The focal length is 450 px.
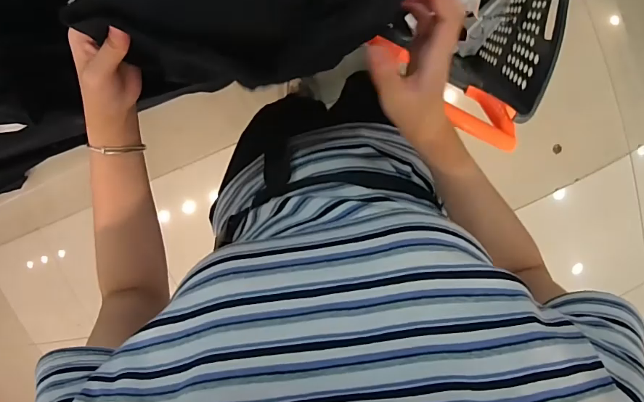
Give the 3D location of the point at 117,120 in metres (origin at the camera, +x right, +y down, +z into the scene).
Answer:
(-0.171, -0.063, 0.344)

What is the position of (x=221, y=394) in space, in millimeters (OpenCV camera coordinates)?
(-50, 104, 217)

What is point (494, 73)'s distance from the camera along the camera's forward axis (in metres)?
1.021

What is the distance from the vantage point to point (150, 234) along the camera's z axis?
425mm

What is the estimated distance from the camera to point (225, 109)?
4.992 feet

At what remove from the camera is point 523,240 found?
415 millimetres

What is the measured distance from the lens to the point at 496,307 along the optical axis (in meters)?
0.241

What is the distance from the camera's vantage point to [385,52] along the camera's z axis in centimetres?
31.2

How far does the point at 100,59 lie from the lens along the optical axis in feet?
0.932

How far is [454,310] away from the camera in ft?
0.792

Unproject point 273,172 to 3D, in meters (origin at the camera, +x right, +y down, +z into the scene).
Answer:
(-0.052, -0.030, 0.477)

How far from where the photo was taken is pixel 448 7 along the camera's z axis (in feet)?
1.020
